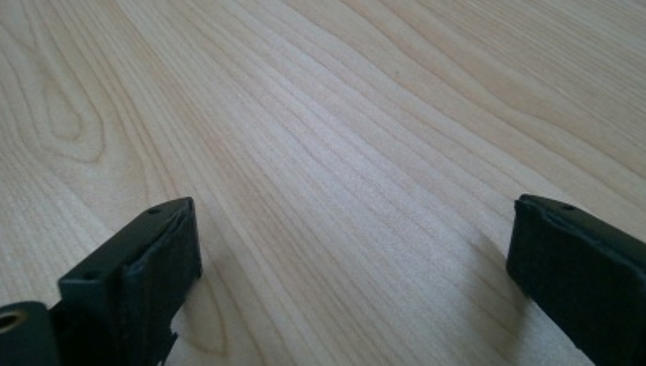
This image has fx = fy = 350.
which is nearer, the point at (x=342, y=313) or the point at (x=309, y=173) The point at (x=342, y=313) is in front.
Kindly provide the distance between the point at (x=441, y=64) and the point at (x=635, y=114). About 7.3 centimetres.
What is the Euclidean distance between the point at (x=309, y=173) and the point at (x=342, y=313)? About 4.5 centimetres.
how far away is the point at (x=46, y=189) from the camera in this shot Depth: 11.1 centimetres.
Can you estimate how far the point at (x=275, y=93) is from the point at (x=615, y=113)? Roughly 12.7 centimetres.
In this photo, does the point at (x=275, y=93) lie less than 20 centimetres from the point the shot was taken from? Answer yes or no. yes
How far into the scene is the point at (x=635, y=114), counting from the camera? 13.1 centimetres, roughly.
